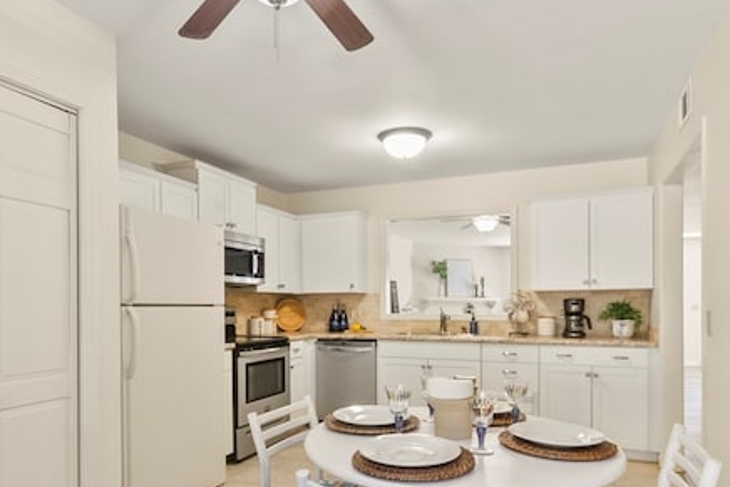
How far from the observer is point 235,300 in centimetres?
502

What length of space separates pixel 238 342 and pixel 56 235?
202cm

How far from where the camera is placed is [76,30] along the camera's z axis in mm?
2325

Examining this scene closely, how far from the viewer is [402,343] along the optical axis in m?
4.86

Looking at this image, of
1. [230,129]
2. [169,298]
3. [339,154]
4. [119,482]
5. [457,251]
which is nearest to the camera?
[119,482]

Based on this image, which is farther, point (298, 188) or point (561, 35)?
point (298, 188)

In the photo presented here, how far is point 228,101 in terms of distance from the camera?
10.8 ft

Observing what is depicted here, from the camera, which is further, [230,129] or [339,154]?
[339,154]

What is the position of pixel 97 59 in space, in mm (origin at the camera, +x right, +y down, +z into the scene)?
(-1207, -826, 2437)

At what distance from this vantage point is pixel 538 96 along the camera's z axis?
10.8 ft

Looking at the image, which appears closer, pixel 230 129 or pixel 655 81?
pixel 655 81

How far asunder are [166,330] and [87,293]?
66cm

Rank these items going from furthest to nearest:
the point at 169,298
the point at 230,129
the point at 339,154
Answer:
the point at 339,154, the point at 230,129, the point at 169,298

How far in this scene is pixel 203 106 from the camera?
335 centimetres

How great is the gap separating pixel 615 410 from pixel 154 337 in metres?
3.36

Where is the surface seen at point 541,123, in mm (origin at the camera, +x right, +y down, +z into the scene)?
(1193, -811, 3758)

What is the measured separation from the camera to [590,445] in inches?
66.9

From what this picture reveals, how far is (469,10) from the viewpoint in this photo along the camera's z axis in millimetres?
2319

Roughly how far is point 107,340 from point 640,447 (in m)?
3.78

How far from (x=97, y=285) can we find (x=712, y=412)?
9.27 feet

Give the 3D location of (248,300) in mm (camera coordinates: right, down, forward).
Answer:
(-1148, 565, 5233)

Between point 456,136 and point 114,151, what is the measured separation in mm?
2429

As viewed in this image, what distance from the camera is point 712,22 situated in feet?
7.95
